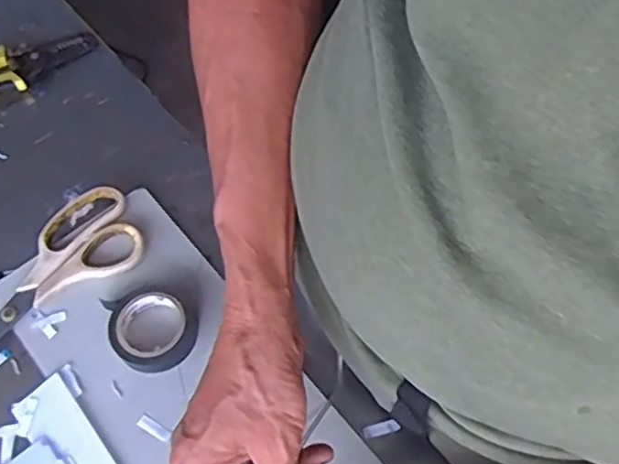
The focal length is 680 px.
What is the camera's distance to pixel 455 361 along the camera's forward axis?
0.300 m

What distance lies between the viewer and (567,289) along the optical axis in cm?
25.1

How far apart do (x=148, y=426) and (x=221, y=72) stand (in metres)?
0.245

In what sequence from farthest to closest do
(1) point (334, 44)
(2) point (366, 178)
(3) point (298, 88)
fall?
(3) point (298, 88) > (1) point (334, 44) > (2) point (366, 178)

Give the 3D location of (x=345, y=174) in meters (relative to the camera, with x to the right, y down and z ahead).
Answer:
(0.017, -0.027, 0.312)

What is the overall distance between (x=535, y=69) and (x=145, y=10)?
72.31 inches

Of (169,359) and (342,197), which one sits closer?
(342,197)

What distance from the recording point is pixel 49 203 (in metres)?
0.552

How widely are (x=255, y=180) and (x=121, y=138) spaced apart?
0.251 meters

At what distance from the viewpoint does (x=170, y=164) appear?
0.574 m

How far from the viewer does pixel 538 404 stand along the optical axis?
284 millimetres

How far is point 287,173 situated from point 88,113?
293 millimetres

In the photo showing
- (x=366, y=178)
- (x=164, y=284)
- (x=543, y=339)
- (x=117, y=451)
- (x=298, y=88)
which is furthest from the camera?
(x=164, y=284)

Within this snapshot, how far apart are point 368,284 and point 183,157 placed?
0.309 metres

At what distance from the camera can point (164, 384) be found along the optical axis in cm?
48.1

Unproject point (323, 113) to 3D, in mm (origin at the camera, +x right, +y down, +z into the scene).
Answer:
(7, -59, 337)

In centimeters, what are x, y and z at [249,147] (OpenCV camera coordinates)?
(-3.3, -4.7, 37.5)

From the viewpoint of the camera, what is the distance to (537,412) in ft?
0.946

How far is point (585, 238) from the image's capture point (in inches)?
9.76

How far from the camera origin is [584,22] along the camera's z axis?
0.696 feet

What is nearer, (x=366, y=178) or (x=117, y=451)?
(x=366, y=178)

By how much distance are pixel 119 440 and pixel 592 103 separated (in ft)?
1.212

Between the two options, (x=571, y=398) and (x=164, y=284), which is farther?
(x=164, y=284)
